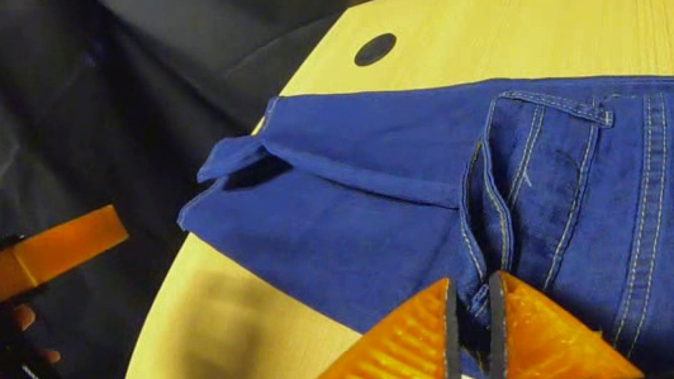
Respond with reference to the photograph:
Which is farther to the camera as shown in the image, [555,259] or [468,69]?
[468,69]

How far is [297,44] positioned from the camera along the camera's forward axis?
0.63 metres

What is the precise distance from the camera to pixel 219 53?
0.69 m

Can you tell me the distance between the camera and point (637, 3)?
0.25 m

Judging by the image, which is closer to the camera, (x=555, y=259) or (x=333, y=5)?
(x=555, y=259)

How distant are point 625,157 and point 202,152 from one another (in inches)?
32.50

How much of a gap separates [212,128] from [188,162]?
3.84 inches

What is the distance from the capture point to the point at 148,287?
626 mm

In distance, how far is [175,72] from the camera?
737 millimetres

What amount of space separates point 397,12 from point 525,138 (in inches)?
14.78

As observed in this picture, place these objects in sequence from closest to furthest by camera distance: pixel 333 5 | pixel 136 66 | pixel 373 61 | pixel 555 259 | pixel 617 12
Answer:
pixel 555 259 < pixel 617 12 < pixel 373 61 < pixel 333 5 < pixel 136 66

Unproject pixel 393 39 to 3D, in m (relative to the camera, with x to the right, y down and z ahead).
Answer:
(0.062, -0.202, 0.457)

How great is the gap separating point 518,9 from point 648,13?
139 mm

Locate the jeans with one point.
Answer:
[622, 212]

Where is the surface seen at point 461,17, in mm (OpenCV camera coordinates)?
(130, -213, 394)

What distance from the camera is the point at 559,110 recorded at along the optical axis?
0.19 meters

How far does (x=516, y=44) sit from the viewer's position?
32.1 cm

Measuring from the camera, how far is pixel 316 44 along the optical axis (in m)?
0.63
